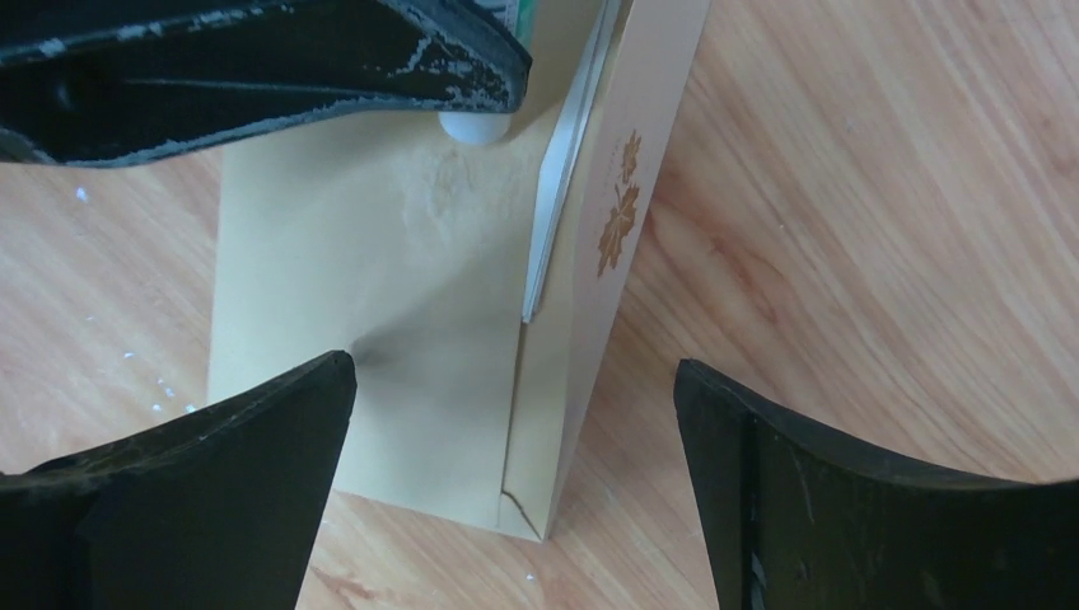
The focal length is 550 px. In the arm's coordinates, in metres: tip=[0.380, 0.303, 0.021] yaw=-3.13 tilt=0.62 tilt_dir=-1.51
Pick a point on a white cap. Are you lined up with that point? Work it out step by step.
White cap: pixel (473, 127)
Where the gripper would land if lowered vertically: (514, 360)
Error right in the image: about -0.006 m
Error up in the image: about 0.063 m
Image right, in the arm's axes = (cos(yaw), sin(yaw)) = (cos(-3.13), sin(-3.13)) = (-1.000, -0.012)
Image up, in the arm's axes = (-sin(yaw), cos(yaw)) = (0.012, -1.000)
Move = error right * image right + error up * image up = -0.006 * (-1.000, -0.012) + 0.063 * (0.012, -1.000) = (0.007, -0.063) m
New position = tip + move = (0.380, 0.303) + (0.007, -0.063) = (0.387, 0.240) m
Length of the move = sqrt(0.007^2 + (-0.063)^2) = 0.063 m
Lined up (within 0.02 m)? 0.063 >= 0.02, so no
